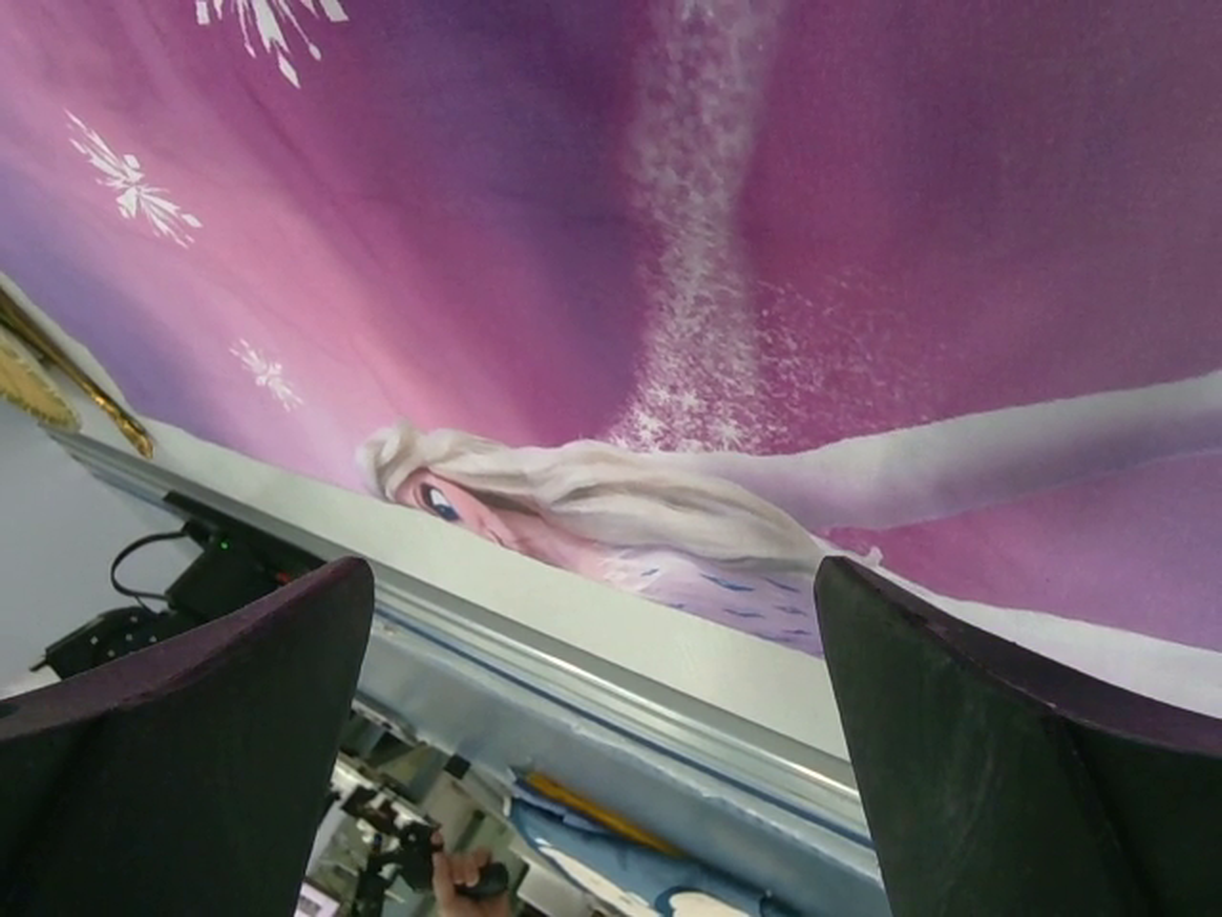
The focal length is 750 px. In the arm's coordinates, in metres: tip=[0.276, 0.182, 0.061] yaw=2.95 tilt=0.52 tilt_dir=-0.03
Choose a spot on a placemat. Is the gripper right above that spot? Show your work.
Placemat: pixel (764, 230)
Spot straight below the gripper: (691, 414)
Offset right in the picture ≈ 0.009 m
Offset up in the picture ≈ 0.056 m
Picture right, in the arm's axes = (cos(yaw), sin(yaw)) = (cos(2.95), sin(2.95)) = (-0.982, 0.190)
Picture up, in the arm's axes = (-sin(yaw), cos(yaw)) = (-0.190, -0.982)
Move = offset right × picture right + offset up × picture up = 0.009 × (-0.982, 0.190) + 0.056 × (-0.190, -0.982) = (-0.019, -0.053) m
Target = tip + move = (0.276, 0.182) + (-0.019, -0.053) = (0.257, 0.129) m
Length of the move = √((-0.019)² + (-0.053)²) = 0.056 m
Lined up (within 0.02 m)? 0.056 ≥ 0.02, so no
